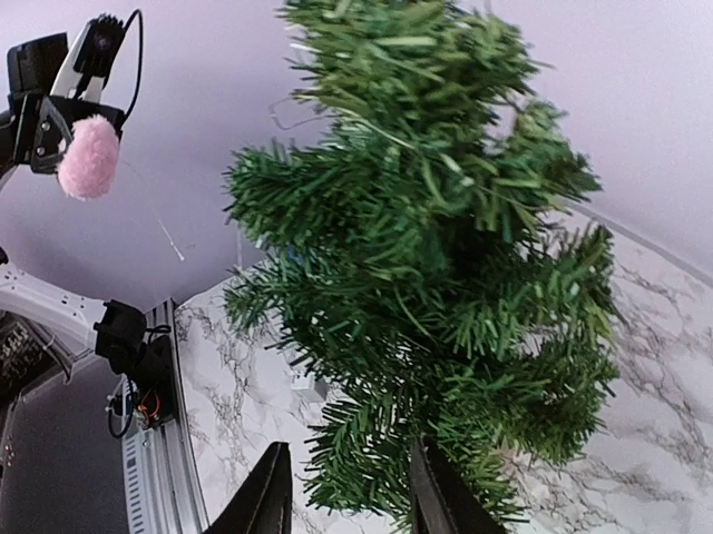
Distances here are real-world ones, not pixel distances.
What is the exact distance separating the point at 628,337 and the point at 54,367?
3.587 ft

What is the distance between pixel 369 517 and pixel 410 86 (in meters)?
0.38

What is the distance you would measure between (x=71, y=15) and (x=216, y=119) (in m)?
0.34

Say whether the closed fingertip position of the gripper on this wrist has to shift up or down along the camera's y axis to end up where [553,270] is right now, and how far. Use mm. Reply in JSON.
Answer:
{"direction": "up", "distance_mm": 49}

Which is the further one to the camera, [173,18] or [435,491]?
[173,18]

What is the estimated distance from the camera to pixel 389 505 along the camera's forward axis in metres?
0.17

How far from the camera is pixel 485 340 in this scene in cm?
15.3

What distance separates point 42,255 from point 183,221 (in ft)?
1.01

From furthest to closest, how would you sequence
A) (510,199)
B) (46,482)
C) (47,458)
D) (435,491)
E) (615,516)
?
(47,458) → (46,482) → (615,516) → (510,199) → (435,491)

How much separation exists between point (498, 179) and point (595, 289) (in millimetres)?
89

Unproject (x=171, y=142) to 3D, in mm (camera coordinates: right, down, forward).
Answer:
(-317, -219, 620)

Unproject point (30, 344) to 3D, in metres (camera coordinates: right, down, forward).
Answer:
(-0.875, 0.222, 0.795)

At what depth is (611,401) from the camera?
0.33m

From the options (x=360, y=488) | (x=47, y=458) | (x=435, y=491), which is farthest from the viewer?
(x=47, y=458)

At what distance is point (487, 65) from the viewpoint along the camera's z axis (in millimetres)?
110

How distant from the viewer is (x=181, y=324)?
0.68 m

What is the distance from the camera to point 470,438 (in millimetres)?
183

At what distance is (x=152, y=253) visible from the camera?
698mm

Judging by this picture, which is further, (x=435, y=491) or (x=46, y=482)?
(x=46, y=482)

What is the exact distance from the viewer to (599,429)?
1.016 feet

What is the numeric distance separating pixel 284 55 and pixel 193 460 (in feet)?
2.23

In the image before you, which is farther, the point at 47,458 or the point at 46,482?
the point at 47,458

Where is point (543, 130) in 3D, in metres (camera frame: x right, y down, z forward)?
(0.064, -0.043, 0.108)

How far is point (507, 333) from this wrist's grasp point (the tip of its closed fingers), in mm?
84

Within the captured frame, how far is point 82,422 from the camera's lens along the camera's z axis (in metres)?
0.54

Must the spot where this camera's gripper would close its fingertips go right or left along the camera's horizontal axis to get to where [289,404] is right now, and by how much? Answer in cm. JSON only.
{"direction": "left", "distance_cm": 7.6}

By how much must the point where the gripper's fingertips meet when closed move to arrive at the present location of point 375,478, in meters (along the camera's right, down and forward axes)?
(0.014, 0.059, 0.083)
